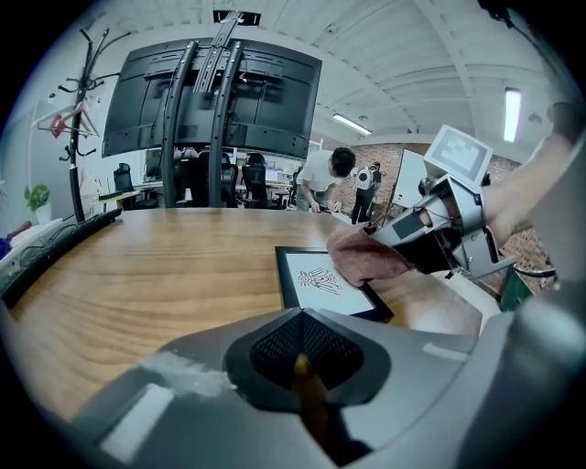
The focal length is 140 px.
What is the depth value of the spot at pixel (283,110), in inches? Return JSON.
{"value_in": 21.3}
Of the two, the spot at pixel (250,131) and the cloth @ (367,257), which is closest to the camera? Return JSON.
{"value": "cloth @ (367,257)"}
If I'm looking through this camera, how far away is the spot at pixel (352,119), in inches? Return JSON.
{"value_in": 104.4}
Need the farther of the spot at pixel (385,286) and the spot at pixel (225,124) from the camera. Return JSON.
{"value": "spot at pixel (225,124)"}
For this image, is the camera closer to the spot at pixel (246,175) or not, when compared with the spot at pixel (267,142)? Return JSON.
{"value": false}
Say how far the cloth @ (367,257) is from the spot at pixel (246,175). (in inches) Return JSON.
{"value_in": 77.8}
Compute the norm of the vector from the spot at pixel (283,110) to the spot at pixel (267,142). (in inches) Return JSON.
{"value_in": 7.9}
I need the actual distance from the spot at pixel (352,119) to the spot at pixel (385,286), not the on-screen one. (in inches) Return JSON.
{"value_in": 161.9}
